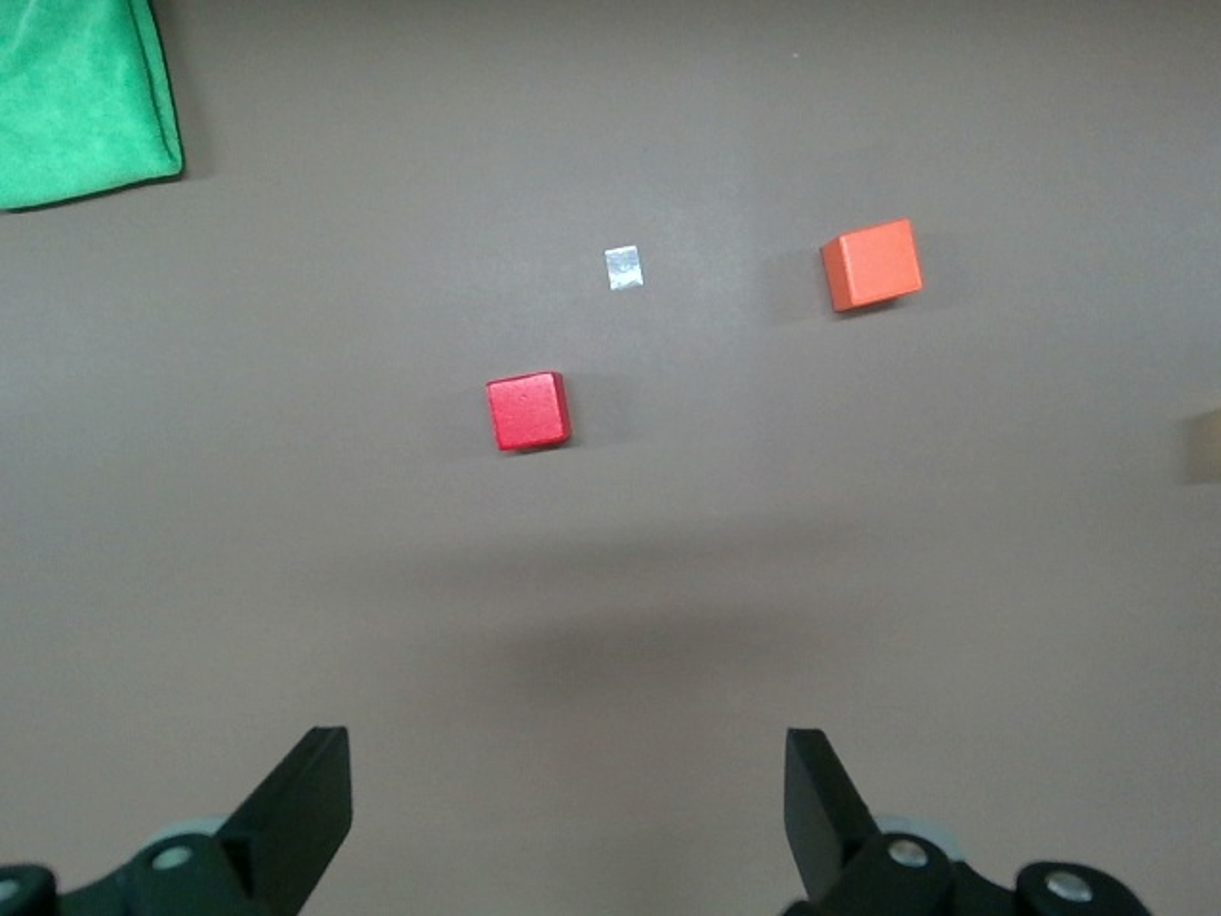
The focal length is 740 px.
> Can the hand, opened 32 mm, get around the orange cube at (870, 262)?
No
> I'm curious how wide the red block at (527, 405) is. [mm] Leave out the unit.
53
> What is the true 3D distance from the green cloth at (86, 104) to the red block at (527, 405), in mm? Leave out the unit.
375
> So how far away from us is the red block at (527, 405) in this picture, in mm? Leave out the unit.
522
